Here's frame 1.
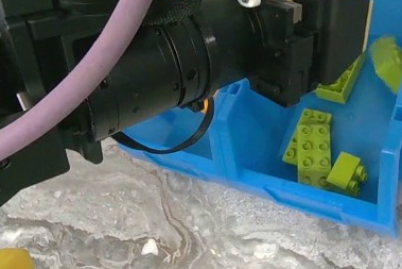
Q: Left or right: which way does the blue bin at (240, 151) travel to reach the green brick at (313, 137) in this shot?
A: right
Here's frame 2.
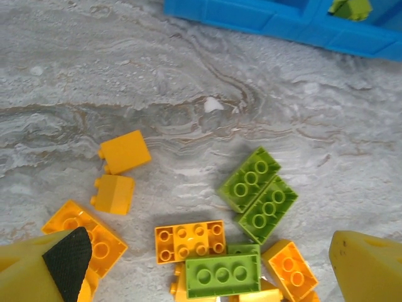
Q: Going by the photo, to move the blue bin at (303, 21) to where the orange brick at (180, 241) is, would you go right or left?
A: left
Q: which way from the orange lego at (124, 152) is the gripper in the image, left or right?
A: right
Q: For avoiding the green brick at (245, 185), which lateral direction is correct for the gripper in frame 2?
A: left
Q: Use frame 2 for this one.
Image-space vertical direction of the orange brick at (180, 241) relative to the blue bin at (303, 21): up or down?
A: down
